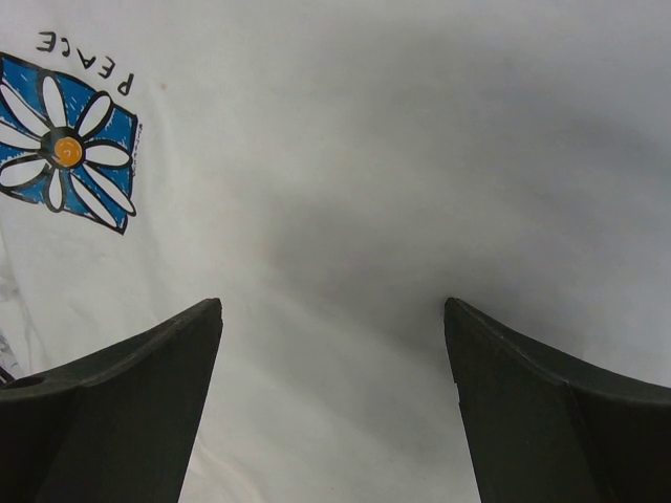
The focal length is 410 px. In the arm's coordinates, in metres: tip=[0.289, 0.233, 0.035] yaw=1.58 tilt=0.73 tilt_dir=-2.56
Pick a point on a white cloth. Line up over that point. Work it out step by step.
White cloth: pixel (352, 162)
Where the gripper would land: (354, 291)
Offset right in the image ~ 0.000 m
Offset up in the image ~ 0.051 m
Image right, in the arm's axes = (cos(yaw), sin(yaw)) = (cos(1.58), sin(1.58)) = (-0.009, 1.000)
Image up, in the arm's axes = (-sin(yaw), cos(yaw)) = (-1.000, -0.009)
Move = offset right * image right + offset up * image up = 0.000 * (-0.009, 1.000) + 0.051 * (-1.000, -0.009) = (-0.051, 0.000) m
Goal = tip + move = (0.289, 0.233) + (-0.051, 0.000) = (0.238, 0.233) m
Length of the move = sqrt((-0.051)**2 + 0.000**2) = 0.051 m
Lined up to begin with (within 0.02 m)? 0.051 >= 0.02, so no
